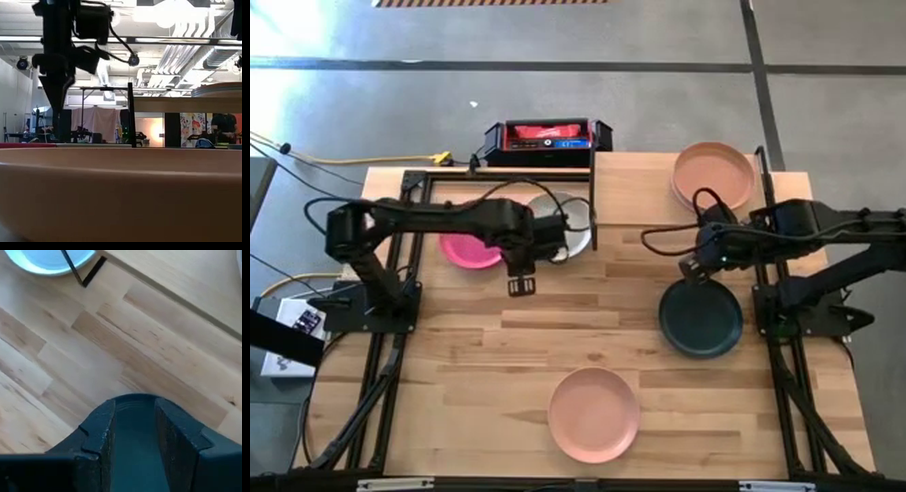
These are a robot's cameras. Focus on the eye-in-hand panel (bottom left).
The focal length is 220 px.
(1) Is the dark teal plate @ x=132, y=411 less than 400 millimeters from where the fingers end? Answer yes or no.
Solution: Yes.
